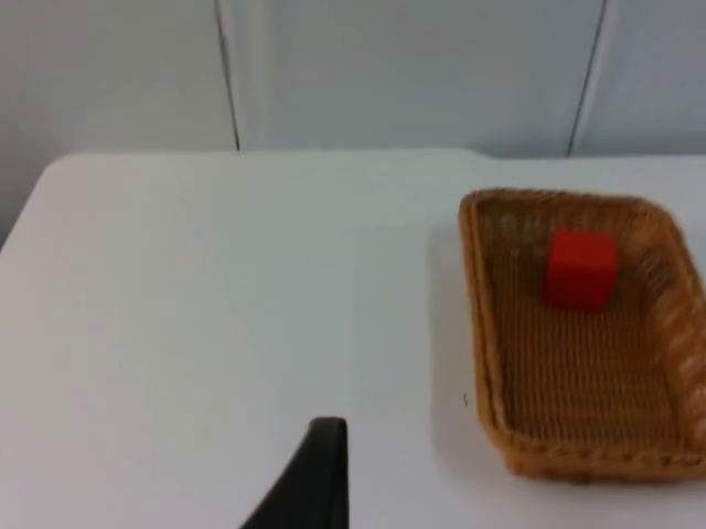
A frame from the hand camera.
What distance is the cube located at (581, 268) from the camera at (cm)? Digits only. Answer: 55.9
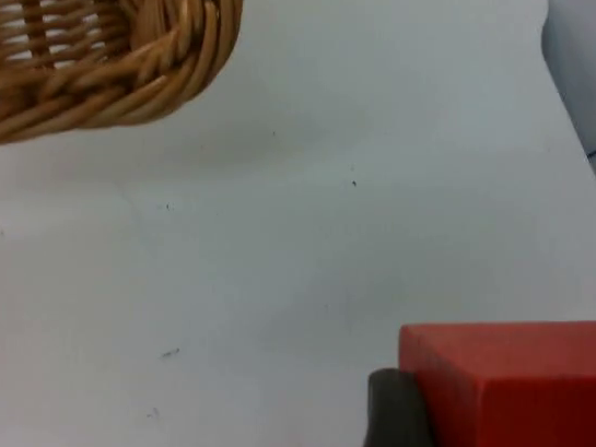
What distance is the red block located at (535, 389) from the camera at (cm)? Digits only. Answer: 9.3
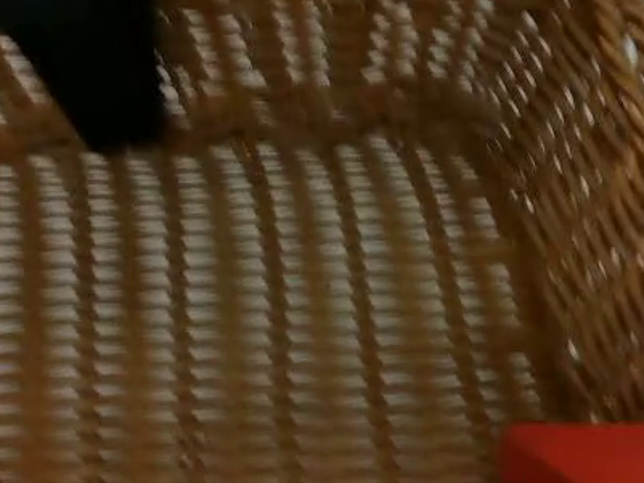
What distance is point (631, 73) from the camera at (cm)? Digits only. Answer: 34.6
